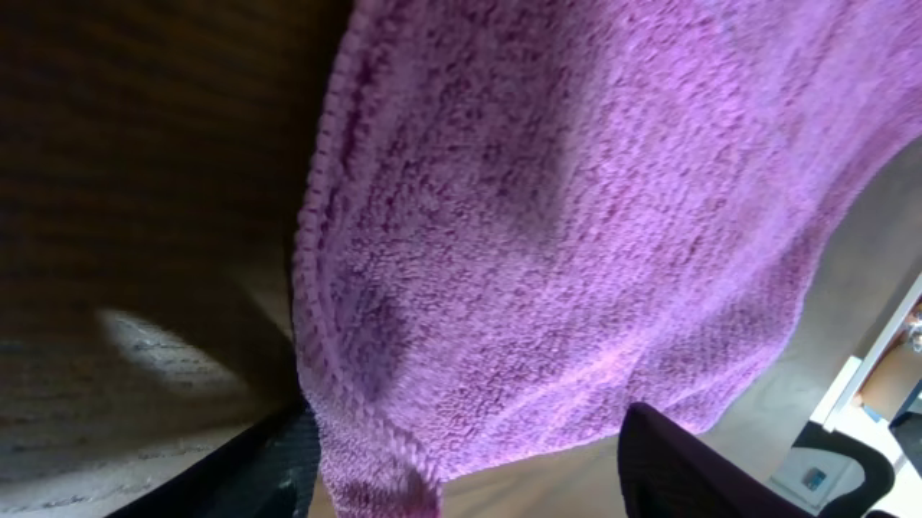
Operator: For alignment with the purple cloth at <597, 160>, how should the TCP move sideways and vertically in the tool frame in mm? Count right and down as positive.
Robot: (35, -42)
Operator: How far should I advance the hand so its fingertips are level with the purple cloth at <597, 160> in mm?
Robot: 50
